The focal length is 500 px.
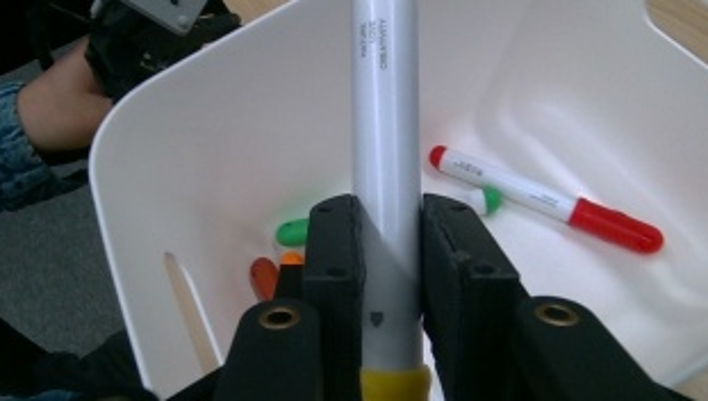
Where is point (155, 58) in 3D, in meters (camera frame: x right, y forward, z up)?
(-0.120, 0.296, 0.086)

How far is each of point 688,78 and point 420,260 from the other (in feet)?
0.684

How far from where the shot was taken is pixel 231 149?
0.790 ft

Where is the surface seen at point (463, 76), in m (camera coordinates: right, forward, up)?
(0.063, 0.287, 0.072)

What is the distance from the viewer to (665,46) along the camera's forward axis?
0.237 meters

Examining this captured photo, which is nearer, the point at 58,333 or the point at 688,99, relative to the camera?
the point at 688,99

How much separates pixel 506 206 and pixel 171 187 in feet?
0.609

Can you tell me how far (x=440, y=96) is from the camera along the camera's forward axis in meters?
0.291

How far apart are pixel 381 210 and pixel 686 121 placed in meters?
0.220

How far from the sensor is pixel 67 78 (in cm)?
31.6

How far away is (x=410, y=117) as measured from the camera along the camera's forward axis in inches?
4.12

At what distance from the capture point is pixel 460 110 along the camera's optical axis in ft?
1.015

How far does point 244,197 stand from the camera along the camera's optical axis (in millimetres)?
270

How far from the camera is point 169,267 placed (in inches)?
7.83

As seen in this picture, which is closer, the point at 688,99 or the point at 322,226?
the point at 322,226

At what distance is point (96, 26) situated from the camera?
28.2cm

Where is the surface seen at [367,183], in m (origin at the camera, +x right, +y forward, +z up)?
(0.003, 0.102, 0.003)

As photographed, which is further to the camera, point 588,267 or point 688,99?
point 588,267

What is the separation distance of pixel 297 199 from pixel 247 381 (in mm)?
236

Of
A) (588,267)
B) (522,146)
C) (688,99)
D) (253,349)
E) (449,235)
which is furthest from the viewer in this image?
(522,146)

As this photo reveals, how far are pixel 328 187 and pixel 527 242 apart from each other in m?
0.119

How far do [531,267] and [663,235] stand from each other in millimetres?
72

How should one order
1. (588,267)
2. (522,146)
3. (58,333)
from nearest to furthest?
1. (588,267)
2. (522,146)
3. (58,333)
